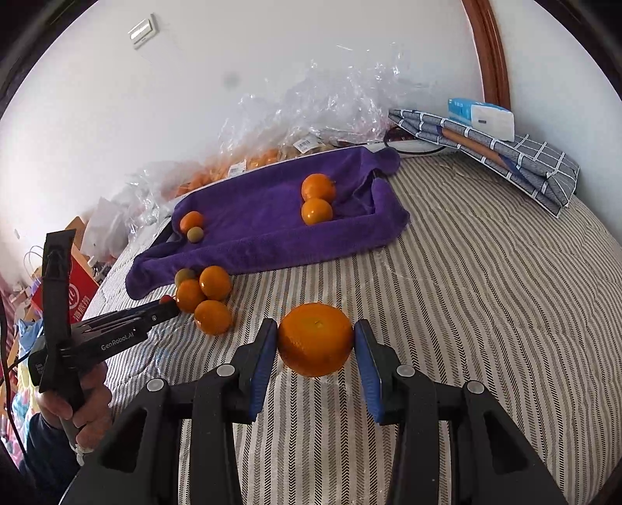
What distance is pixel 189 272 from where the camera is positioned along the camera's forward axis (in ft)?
0.805

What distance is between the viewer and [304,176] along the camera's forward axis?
0.361 metres

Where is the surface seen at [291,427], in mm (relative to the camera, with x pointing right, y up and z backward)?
(-15, -103, -125)

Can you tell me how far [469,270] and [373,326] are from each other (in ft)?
0.312

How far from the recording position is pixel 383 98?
298 millimetres

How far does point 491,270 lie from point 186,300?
282mm

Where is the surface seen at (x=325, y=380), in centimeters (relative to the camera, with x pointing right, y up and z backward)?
(0.7, -7.6, -14.3)

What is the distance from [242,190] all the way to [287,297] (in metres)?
0.259

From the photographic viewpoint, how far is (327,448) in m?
0.110

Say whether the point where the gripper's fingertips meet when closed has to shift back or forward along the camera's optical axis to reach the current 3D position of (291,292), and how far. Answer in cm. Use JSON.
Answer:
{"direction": "forward", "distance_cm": 8.2}

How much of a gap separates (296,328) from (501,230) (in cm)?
22.4

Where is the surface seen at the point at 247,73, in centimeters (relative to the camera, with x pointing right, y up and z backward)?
(-15.3, 42.5, -39.1)

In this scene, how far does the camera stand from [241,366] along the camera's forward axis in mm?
78

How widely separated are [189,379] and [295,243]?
155 millimetres

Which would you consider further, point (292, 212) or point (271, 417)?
point (292, 212)

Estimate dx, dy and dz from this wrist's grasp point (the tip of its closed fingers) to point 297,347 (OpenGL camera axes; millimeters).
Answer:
(-9, 0, 28)

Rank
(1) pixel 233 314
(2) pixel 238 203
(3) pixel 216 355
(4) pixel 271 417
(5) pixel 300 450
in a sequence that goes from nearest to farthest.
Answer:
1. (5) pixel 300 450
2. (4) pixel 271 417
3. (3) pixel 216 355
4. (1) pixel 233 314
5. (2) pixel 238 203

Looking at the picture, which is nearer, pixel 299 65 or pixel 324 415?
pixel 324 415

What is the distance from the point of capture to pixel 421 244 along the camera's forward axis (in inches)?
8.19

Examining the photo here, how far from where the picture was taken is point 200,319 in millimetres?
184

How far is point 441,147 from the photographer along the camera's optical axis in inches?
11.93

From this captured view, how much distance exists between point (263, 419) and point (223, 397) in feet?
0.307

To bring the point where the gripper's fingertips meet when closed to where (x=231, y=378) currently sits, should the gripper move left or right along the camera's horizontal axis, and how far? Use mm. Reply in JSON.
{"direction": "left", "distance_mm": 30}

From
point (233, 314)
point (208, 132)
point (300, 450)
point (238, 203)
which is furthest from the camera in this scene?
point (208, 132)

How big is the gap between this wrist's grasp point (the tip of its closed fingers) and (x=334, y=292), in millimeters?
69

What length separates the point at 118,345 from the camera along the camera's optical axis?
0.126m

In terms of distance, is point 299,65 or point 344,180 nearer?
point 344,180
